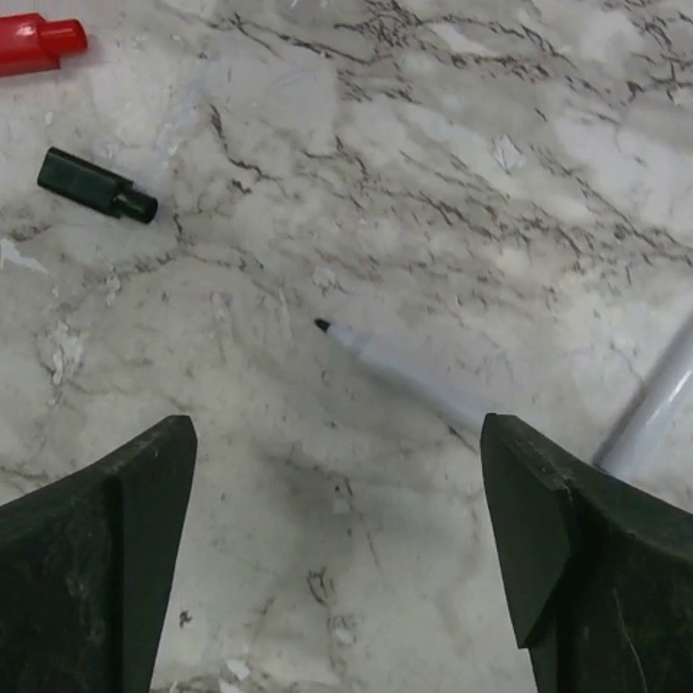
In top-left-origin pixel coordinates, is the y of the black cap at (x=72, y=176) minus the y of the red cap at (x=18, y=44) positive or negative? positive
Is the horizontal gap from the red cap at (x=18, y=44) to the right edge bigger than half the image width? yes
